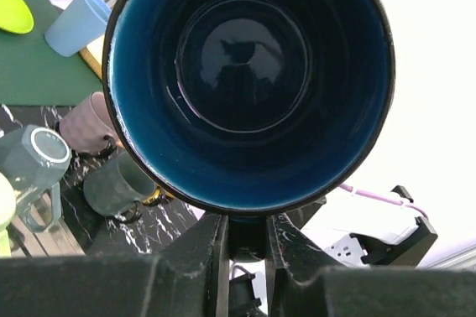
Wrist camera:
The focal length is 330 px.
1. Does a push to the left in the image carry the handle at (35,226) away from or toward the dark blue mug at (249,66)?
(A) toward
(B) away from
(B)
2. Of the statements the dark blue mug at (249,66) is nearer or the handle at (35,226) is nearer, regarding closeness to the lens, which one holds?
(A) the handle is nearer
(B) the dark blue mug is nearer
(B)
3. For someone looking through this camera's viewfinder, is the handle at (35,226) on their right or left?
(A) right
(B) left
(B)
